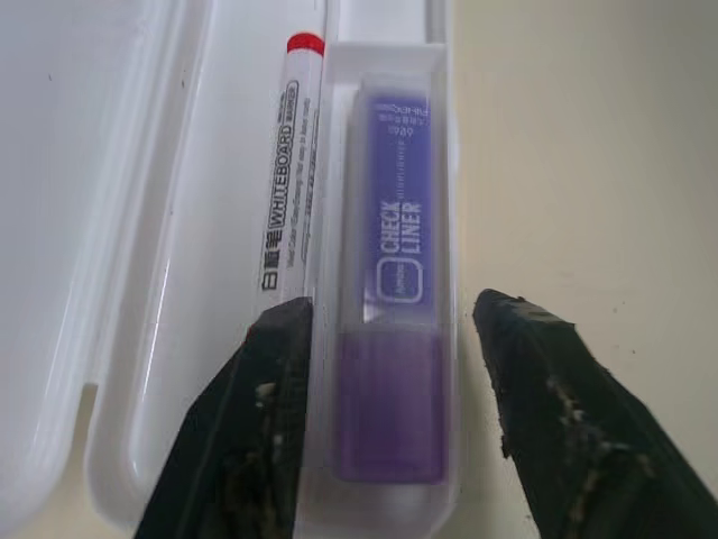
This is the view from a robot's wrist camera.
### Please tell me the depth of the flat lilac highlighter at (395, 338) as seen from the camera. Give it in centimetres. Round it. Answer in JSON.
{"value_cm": 10}

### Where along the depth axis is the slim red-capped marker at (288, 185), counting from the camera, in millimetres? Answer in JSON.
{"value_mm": 119}

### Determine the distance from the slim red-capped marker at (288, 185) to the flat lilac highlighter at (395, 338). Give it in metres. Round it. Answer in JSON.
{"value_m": 0.05}

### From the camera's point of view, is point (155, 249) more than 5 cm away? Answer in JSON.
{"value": true}

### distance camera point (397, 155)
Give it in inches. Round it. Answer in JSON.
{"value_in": 5}

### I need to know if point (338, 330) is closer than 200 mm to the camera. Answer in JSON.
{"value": true}

